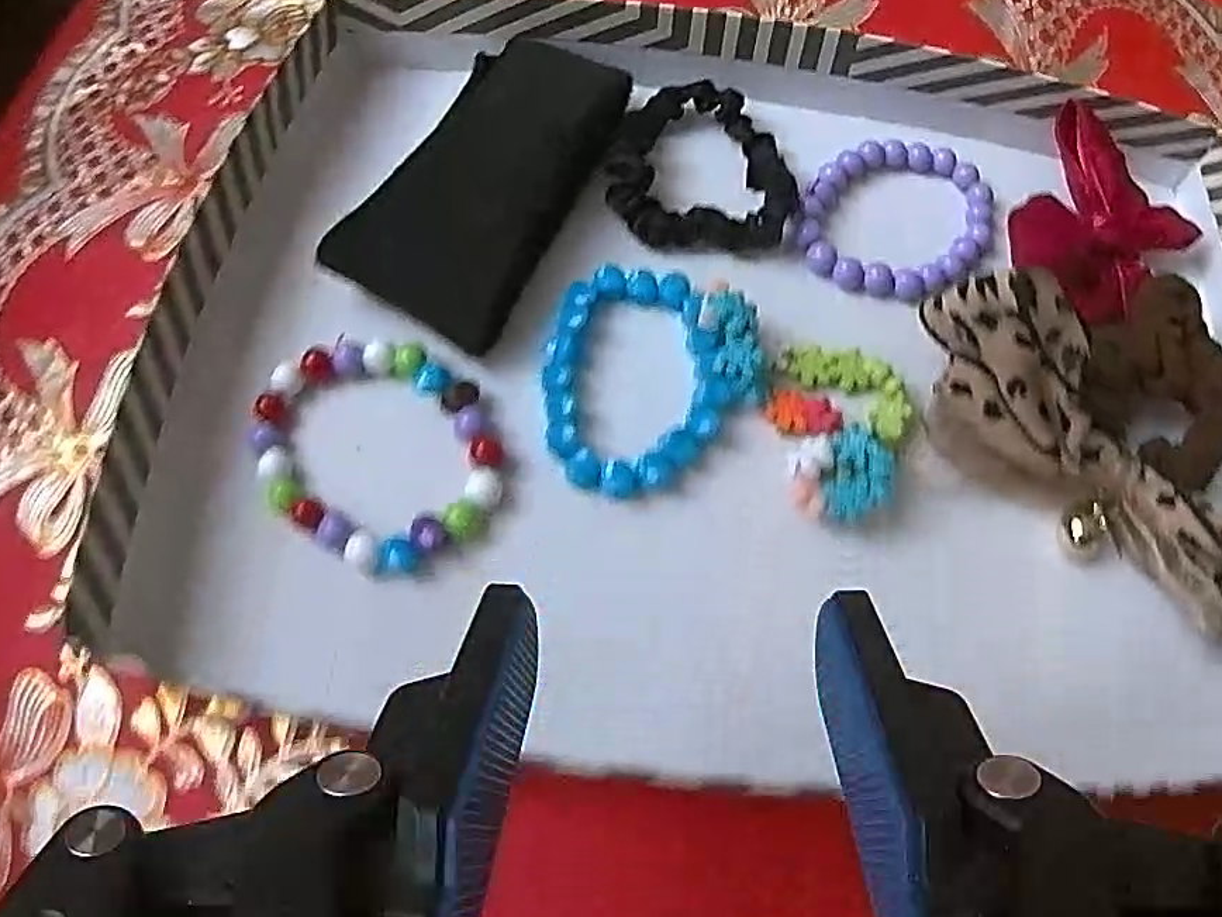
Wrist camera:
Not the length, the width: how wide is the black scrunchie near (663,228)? About 0.057 metres, judging by the image.
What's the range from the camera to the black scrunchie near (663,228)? That's 0.252 metres.
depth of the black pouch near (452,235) It's 0.224 metres away.
